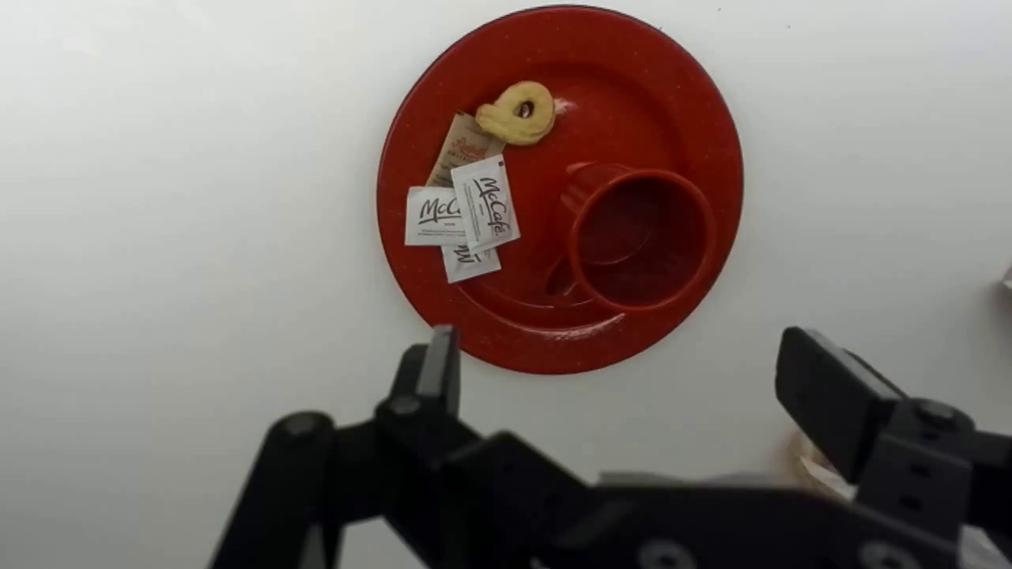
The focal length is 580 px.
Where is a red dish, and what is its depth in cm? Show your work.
Pixel: (644, 117)
Edges: (419, 80), (702, 298)
Apparent size = sqrt((702 - 419)**2 + (298 - 80)**2) = 357 px
Actual size ~ 25.9 cm
Depth = focal length * actual size / apparent size = 580 * 25.9 / 357 = 42.1 cm
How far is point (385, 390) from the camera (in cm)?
46.4
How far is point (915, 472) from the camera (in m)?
0.090
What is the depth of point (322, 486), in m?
0.095
